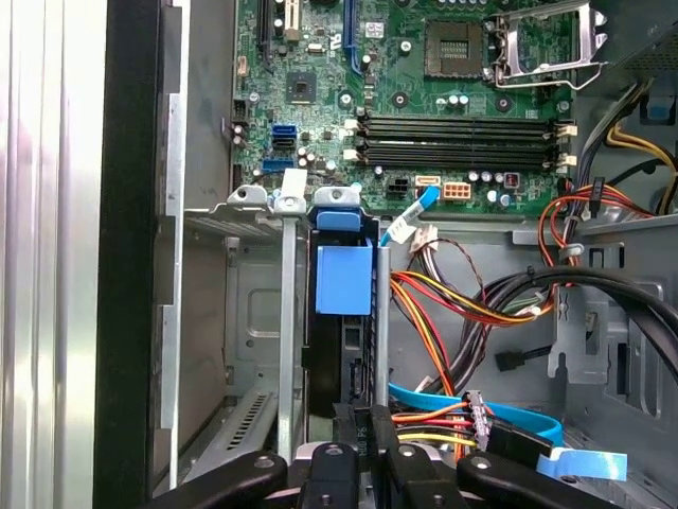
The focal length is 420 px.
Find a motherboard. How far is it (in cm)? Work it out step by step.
Location: (371, 94)
Endpoints: (233, 108), (569, 108)
Apparent span = 569 − 233 = 336 px
Actual span ≈ 24.0 cm
Depth = focal length × actual span ÷ apparent span = 420 × 24.0 ÷ 336 = 30.0 cm
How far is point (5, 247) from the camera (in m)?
0.318
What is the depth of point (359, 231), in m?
0.162
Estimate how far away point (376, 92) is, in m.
0.301
